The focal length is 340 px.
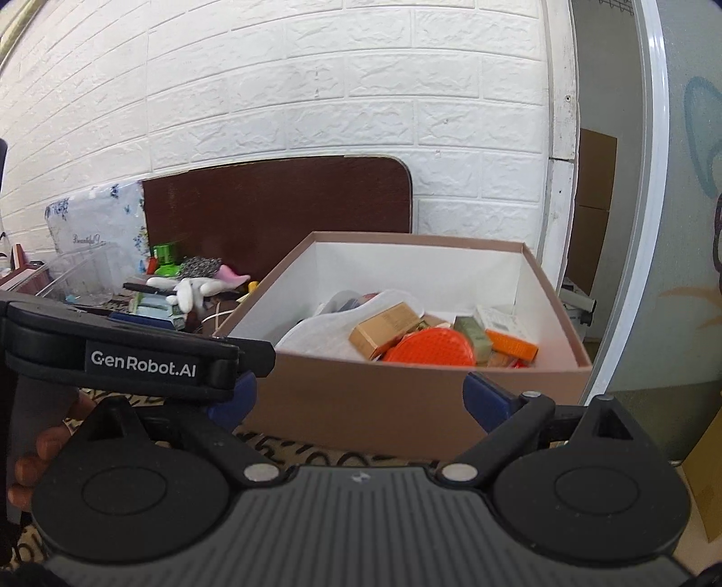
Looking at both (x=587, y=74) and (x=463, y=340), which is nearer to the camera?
(x=463, y=340)

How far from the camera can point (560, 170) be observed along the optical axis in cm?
39.8

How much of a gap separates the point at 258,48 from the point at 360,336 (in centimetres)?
46.2

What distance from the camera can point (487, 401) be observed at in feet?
0.35

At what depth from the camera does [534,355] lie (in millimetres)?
332

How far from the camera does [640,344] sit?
1.526ft

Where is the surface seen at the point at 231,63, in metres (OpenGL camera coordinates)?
(-0.213, 0.378, -0.417)

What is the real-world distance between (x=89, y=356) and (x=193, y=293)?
381 mm

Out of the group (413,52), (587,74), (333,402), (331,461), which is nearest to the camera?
(333,402)

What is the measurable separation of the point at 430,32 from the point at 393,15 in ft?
0.19

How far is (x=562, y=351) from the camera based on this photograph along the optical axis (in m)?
0.26

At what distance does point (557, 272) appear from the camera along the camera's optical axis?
463mm

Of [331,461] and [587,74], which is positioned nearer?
[331,461]

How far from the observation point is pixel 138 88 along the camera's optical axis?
44.7 centimetres

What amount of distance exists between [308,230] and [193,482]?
453mm

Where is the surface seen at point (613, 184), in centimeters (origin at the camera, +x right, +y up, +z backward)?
(106.6, 48.2, -108.7)

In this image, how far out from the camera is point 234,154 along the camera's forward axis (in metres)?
0.49

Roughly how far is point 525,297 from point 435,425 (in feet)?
0.77

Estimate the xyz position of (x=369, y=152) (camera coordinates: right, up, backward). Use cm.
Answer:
(1.0, 21.1, -46.0)

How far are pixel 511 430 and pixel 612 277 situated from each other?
1667 mm

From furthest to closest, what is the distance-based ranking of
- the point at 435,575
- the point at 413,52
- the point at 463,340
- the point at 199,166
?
1. the point at 199,166
2. the point at 413,52
3. the point at 463,340
4. the point at 435,575

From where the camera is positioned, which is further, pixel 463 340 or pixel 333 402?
pixel 463 340

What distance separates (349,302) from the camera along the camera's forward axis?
39.3 centimetres
